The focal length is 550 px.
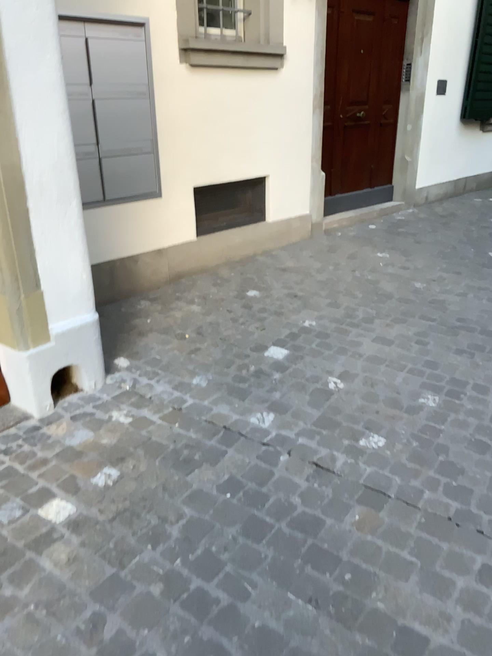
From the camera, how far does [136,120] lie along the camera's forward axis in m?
3.34

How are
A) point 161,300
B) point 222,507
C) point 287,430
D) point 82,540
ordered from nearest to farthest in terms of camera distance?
point 82,540
point 222,507
point 287,430
point 161,300

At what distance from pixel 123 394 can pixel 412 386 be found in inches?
53.1

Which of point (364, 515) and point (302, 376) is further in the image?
point (302, 376)

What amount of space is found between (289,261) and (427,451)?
2416mm

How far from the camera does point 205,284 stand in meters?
3.82

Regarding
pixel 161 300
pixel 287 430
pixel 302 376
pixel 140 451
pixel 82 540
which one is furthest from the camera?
pixel 161 300

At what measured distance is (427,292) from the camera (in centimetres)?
366

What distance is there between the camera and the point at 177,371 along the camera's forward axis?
2.73 metres

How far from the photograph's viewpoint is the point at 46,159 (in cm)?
212

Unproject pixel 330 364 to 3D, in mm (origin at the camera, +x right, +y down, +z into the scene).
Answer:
(433, 218, 2762)

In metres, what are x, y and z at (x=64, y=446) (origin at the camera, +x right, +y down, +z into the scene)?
(-0.71, 0.49, 2.16)

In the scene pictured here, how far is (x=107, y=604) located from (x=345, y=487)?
34.3 inches

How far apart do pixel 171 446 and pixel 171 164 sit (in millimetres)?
2110

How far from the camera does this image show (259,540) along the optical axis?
1696mm

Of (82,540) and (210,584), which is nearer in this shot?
(210,584)

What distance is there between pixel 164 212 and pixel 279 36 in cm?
165

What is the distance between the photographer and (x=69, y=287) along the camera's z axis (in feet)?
7.68

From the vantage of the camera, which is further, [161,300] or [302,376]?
[161,300]

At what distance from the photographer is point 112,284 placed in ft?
11.5

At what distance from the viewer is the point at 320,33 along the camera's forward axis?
4340mm

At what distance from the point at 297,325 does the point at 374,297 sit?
0.69 meters

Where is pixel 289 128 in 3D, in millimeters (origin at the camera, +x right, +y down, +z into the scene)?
(356, -1536, 4355)
